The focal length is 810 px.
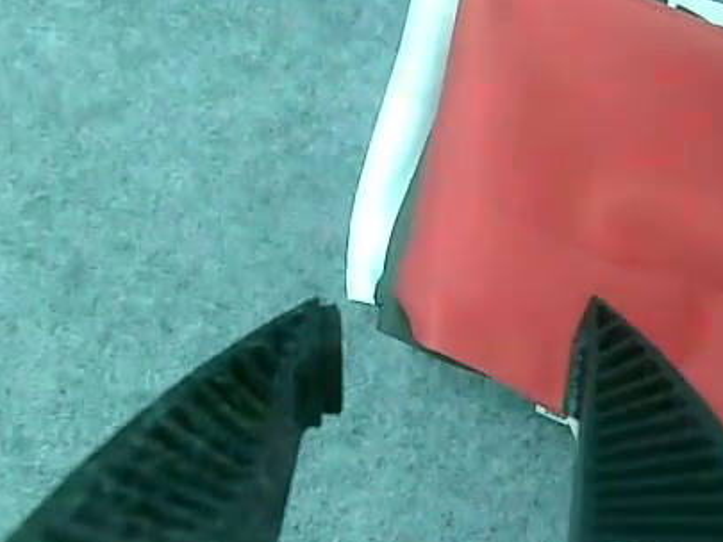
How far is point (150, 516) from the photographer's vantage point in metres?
0.090

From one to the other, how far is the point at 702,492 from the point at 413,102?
8.52 inches

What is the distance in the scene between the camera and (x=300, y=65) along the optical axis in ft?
0.961

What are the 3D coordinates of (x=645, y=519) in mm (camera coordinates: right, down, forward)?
(30, 27, 88)

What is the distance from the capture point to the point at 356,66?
0.295 meters

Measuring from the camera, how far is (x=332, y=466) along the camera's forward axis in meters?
0.303

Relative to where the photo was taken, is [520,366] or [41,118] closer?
[520,366]

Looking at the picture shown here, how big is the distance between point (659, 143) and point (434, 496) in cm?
15.1

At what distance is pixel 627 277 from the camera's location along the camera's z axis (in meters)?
0.258

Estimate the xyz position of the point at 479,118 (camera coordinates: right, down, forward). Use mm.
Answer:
(38, -49, 255)

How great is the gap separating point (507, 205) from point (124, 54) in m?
0.146

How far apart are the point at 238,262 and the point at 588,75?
138 millimetres

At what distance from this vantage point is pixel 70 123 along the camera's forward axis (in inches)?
11.25

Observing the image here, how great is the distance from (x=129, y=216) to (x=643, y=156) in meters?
0.177

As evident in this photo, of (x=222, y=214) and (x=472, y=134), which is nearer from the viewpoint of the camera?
(x=472, y=134)

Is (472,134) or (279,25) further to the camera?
(279,25)

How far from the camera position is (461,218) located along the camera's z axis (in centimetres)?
24.8

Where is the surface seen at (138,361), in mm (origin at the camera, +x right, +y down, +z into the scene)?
(-79, 32, 293)

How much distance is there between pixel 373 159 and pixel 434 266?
64mm

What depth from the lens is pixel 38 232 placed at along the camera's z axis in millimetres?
287

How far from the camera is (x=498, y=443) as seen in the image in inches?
12.17
